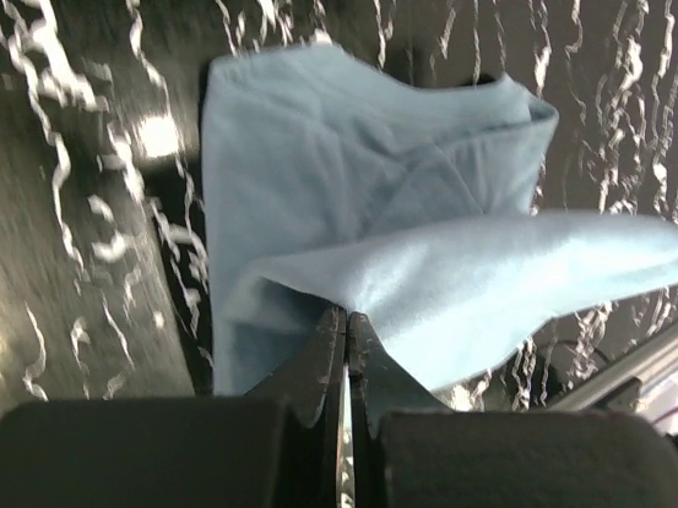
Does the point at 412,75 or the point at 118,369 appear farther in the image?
the point at 412,75

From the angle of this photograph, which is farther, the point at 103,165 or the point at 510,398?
the point at 510,398

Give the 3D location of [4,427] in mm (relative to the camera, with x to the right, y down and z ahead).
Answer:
(-24, 12, 34)

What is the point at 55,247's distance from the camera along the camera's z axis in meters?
0.23

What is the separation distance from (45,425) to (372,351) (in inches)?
2.97

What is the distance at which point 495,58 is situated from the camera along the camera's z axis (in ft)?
1.08

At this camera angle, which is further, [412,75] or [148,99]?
[412,75]

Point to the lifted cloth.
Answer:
[451,278]

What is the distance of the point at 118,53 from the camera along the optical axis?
0.22 metres

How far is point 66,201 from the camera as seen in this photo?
22.5cm

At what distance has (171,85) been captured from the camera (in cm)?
23.2

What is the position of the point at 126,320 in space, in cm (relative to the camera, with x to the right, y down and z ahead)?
(-11.3, 3.5, 25.7)

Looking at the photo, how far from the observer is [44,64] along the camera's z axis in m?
0.20

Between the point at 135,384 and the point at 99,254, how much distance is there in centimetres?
8.0

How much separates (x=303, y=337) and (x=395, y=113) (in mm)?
151

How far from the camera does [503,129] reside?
342 millimetres

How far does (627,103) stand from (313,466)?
489 mm

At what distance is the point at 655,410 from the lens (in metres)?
0.70
